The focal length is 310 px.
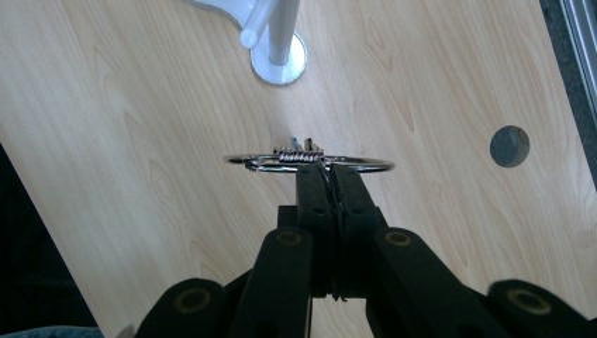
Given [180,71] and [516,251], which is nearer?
[180,71]

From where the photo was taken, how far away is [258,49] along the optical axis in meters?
0.313

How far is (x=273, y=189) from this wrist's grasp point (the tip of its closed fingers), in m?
0.228

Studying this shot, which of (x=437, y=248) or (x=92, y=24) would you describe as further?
(x=437, y=248)

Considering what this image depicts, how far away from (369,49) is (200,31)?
7.07 inches

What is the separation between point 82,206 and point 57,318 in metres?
0.147

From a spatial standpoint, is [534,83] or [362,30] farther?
[534,83]

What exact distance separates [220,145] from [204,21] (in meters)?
0.129

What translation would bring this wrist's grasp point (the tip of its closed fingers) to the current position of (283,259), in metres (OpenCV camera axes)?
(-0.012, 0.012, -0.049)

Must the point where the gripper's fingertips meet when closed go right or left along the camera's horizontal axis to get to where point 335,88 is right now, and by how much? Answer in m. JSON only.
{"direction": "right", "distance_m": 0.032}

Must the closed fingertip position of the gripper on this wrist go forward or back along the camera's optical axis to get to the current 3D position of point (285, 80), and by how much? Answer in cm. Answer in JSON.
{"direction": "forward", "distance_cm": 20.3}

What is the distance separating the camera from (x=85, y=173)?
31.8 centimetres

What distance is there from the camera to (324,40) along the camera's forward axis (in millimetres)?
327

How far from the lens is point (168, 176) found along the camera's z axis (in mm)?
326

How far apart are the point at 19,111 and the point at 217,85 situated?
200 mm

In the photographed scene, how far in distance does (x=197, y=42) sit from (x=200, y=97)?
5.6 cm

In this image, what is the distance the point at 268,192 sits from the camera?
0.337m

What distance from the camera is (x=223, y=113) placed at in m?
0.325

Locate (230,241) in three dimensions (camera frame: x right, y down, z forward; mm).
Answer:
(-75, 81, 339)

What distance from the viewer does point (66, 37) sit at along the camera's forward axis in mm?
305

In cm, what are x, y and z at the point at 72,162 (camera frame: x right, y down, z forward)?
(-23.5, -0.6, 31.6)

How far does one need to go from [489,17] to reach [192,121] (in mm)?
347

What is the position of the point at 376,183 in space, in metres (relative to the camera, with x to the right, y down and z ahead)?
(0.089, 0.017, 0.347)

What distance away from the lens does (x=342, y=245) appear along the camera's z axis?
81 millimetres

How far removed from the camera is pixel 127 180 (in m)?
0.323
